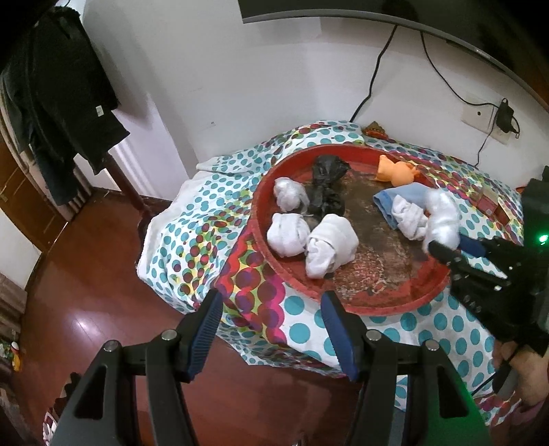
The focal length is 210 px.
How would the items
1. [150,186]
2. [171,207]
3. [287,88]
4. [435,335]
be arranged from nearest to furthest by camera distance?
1. [435,335]
2. [287,88]
3. [171,207]
4. [150,186]

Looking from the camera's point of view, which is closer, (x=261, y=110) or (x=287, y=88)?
(x=287, y=88)

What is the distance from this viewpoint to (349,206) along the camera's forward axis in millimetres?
324

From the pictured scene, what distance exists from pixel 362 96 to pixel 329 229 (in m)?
0.397

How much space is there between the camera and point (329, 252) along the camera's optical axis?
221 mm

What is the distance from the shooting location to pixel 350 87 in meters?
0.389

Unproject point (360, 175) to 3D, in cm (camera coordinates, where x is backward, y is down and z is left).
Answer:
(-36.6, -11.7, -17.1)

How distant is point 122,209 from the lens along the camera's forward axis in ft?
4.638

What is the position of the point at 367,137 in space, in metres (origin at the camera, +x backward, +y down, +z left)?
(-0.449, -0.251, -0.243)

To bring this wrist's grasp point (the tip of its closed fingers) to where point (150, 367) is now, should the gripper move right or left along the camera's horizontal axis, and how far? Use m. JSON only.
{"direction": "left", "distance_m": 0.041}

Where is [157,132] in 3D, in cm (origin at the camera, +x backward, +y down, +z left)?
(-74.7, -45.6, 49.9)

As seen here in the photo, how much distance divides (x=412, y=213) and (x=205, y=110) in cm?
66.9

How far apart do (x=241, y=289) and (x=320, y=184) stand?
19.5 centimetres

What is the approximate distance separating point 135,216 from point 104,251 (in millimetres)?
357

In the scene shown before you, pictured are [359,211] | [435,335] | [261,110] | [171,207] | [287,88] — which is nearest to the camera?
[435,335]

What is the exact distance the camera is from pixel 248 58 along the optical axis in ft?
1.322

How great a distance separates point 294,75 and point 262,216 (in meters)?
0.398

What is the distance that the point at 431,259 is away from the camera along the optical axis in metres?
0.246

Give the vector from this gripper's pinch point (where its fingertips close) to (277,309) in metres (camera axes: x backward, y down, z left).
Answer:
(-0.113, 0.054, -0.008)

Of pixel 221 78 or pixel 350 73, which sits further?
pixel 221 78

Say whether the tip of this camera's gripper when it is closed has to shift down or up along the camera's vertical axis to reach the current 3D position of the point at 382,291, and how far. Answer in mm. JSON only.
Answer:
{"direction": "down", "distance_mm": 34}

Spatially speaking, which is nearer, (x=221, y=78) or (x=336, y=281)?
(x=336, y=281)

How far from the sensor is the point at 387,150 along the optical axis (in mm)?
407

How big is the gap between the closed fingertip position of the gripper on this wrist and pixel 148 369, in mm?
89

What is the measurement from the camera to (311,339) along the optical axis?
8.55 inches

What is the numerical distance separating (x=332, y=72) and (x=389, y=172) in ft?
0.956

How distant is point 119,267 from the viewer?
1081mm
